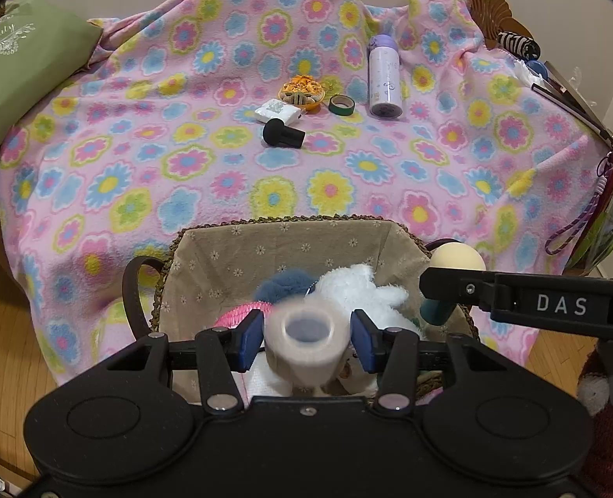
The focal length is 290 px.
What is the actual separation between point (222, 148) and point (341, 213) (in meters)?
0.19

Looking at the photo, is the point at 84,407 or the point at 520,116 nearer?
the point at 84,407

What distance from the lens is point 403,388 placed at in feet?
0.21

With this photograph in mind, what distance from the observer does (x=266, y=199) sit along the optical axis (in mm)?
297

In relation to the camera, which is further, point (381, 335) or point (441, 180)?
point (441, 180)

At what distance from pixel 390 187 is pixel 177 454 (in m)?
0.34

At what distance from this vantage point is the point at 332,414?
5.7 centimetres

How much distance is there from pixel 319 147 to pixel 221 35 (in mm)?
327

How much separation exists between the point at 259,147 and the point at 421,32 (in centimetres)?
43.1

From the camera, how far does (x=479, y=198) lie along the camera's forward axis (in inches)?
13.89

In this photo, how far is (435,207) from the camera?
0.34 m

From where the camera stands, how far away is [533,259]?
32.0 centimetres

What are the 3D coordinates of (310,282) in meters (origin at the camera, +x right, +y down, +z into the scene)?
(0.004, 0.033, 0.288)

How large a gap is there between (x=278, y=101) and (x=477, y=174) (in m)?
0.34

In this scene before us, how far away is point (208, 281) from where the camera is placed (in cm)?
27.8

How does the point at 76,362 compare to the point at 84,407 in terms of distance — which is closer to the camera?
the point at 84,407

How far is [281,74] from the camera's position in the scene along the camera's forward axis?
0.48 meters

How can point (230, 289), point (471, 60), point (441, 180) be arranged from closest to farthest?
point (230, 289), point (441, 180), point (471, 60)

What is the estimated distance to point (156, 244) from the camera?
0.26m

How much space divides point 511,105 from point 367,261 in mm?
346

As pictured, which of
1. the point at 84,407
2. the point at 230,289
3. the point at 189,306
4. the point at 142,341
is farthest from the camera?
the point at 230,289

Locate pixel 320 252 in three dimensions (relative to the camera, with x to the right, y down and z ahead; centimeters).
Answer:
(1.4, 0.3, 30.0)

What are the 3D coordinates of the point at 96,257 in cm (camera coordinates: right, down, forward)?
(-21.6, 0.9, 24.1)
